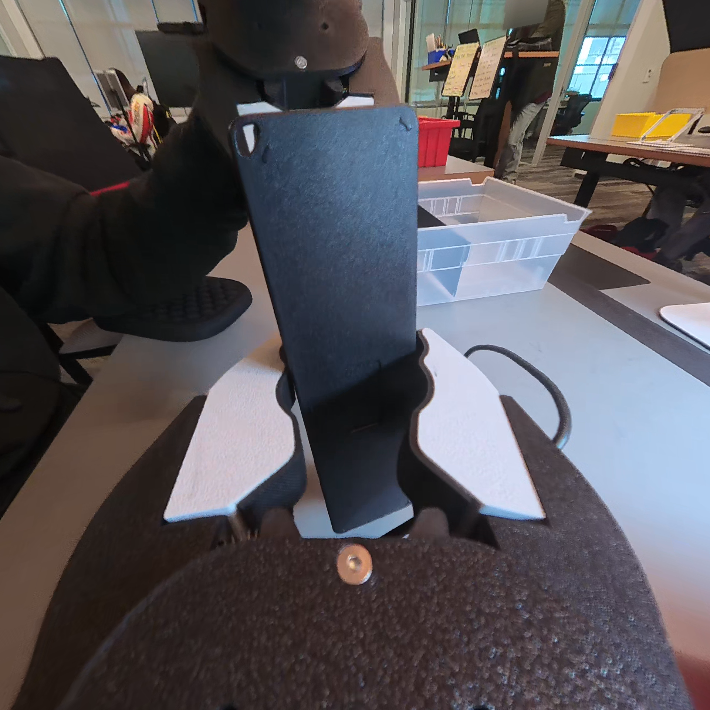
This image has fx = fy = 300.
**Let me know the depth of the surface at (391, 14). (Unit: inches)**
182 in or so.

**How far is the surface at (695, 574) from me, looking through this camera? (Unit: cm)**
Looks like 16 cm.

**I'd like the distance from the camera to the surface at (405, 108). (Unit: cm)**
I'd estimate 7 cm.

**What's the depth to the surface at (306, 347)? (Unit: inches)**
4 in.

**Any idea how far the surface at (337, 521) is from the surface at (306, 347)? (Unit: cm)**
It comes to 9 cm.

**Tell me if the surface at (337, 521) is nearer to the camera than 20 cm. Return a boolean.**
True

